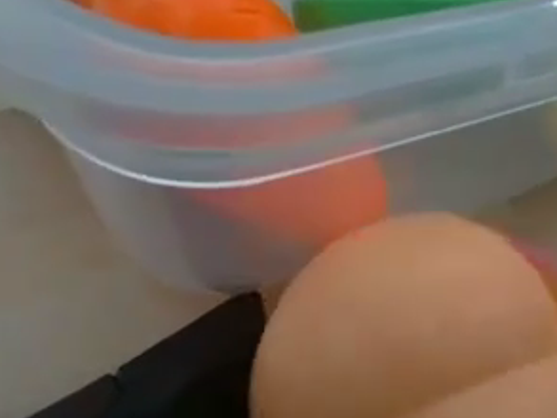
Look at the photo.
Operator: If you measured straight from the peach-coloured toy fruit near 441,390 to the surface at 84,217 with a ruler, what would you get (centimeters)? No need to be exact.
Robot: 6cm.
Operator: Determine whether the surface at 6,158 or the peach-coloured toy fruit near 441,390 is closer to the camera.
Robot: The peach-coloured toy fruit near 441,390.
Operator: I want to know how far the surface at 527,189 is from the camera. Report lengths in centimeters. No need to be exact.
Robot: 12cm.
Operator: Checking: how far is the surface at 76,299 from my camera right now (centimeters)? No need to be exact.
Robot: 10cm.
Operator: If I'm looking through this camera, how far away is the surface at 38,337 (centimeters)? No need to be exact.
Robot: 9cm.
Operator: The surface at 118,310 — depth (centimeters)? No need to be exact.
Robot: 9cm.
